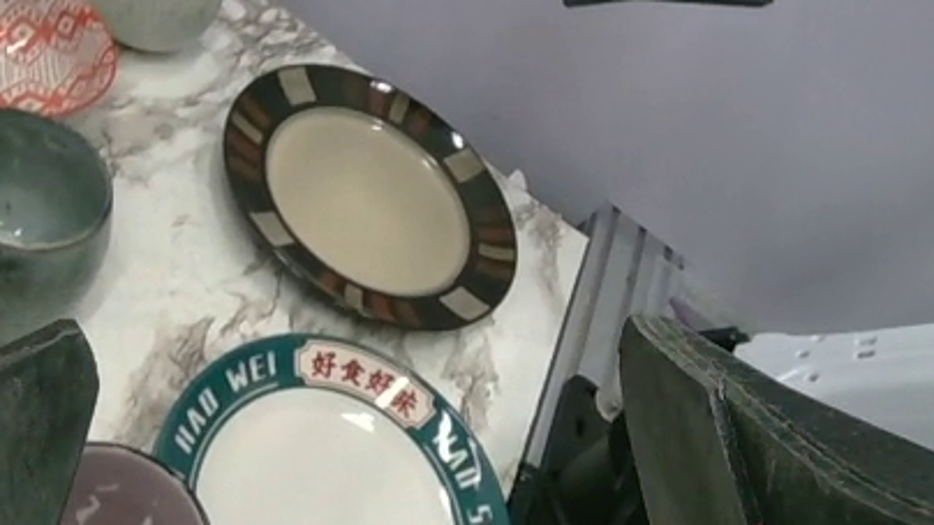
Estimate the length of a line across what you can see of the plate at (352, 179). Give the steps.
Actual size ~ 22.2 cm
Opposite edges: (239, 95), (500, 298)
Apparent size = sqrt((500 - 239)**2 + (298 - 95)**2) = 331 px
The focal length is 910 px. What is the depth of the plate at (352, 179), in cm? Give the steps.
Depth = focal length * actual size / apparent size = 910 * 22.2 / 331 = 61.0 cm
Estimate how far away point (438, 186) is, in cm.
67.3
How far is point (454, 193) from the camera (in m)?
0.67
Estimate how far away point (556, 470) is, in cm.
56.3
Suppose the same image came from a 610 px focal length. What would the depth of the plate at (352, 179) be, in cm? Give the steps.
Depth = focal length * actual size / apparent size = 610 * 22.2 / 331 = 40.9 cm
